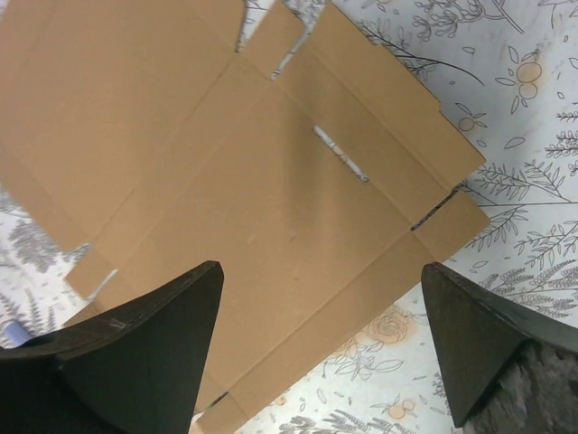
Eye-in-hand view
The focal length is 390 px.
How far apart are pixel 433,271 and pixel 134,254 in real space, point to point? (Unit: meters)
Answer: 0.256 meters.
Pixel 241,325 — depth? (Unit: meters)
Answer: 0.301 meters.
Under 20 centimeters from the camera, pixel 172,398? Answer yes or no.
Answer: Yes.
